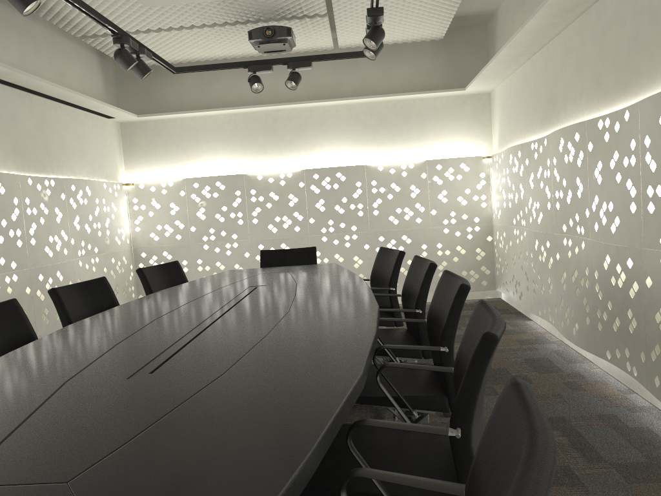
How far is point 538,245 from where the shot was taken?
13.4 feet

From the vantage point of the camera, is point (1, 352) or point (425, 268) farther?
point (425, 268)

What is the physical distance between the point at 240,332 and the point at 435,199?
3961mm

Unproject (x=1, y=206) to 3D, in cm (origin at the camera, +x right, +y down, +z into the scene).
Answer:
(-213, -27, 370)

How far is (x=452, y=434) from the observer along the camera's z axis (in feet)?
4.05

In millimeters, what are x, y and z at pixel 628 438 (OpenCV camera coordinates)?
(1239, 790, 2380)

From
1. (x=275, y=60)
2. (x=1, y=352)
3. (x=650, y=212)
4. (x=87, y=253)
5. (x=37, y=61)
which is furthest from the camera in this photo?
(x=87, y=253)

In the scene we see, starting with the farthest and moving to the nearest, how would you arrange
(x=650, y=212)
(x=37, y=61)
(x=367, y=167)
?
(x=367, y=167)
(x=37, y=61)
(x=650, y=212)

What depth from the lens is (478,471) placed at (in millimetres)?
908

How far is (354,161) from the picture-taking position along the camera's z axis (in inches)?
224

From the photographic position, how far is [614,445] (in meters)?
2.32

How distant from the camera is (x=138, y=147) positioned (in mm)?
5809

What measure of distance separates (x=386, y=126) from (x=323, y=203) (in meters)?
0.99

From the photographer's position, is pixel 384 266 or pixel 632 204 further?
pixel 384 266

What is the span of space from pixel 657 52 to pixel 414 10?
2.29m

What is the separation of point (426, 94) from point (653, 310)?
3421 mm

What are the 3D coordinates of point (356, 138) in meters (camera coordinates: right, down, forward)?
(0.26, -1.09, 5.68)

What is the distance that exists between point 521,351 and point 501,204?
1707 millimetres

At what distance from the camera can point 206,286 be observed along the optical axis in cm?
313

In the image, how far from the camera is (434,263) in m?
2.62

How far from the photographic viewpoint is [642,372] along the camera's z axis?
2663 millimetres

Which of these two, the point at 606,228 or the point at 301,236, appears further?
the point at 301,236

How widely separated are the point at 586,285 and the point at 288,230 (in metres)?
3.04
